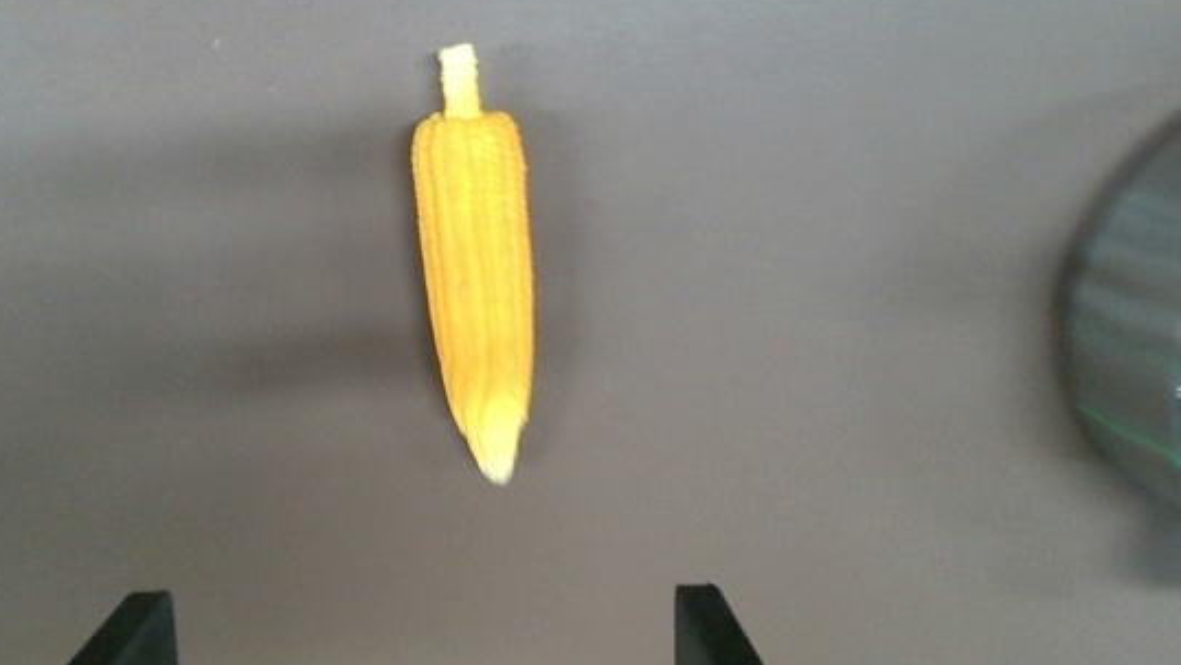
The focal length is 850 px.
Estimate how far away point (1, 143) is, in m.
0.401
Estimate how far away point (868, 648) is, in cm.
47.8
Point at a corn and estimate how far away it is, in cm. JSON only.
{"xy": [466, 152], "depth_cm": 36.3}
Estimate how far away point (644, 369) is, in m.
0.431
